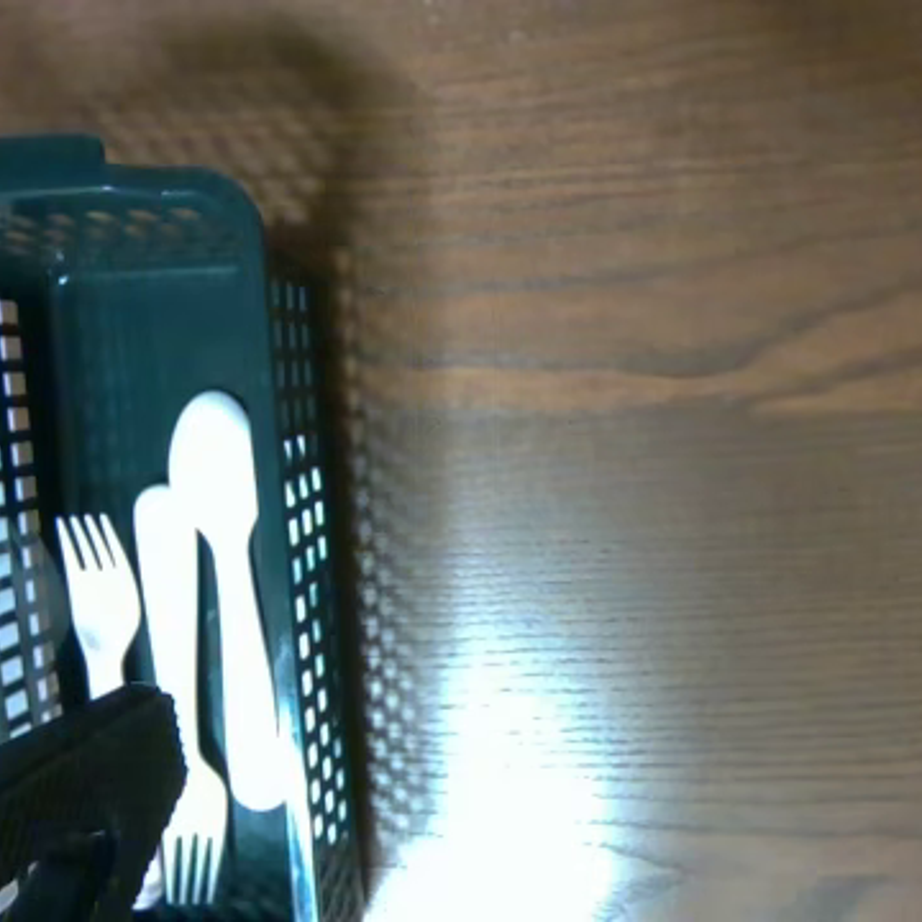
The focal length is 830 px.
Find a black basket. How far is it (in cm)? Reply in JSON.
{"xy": [44, 290], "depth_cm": 29.6}
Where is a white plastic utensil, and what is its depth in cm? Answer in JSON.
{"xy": [208, 457], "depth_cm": 29.9}
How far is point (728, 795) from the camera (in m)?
0.32
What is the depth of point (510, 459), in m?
0.31
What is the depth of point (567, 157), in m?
0.29
